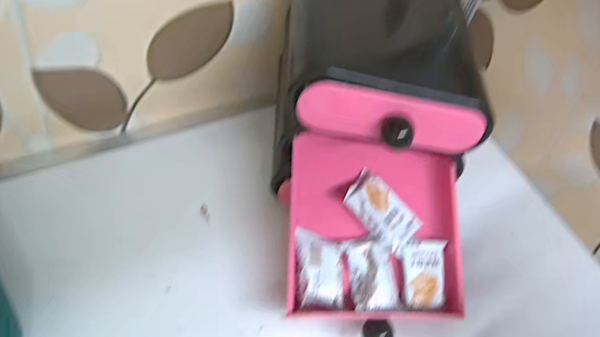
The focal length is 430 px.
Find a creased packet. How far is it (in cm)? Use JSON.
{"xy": [320, 272], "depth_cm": 38.8}
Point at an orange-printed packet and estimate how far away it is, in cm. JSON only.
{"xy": [371, 200], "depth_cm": 42.2}
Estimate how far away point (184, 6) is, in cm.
42.8
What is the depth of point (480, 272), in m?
0.531
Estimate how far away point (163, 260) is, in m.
0.419
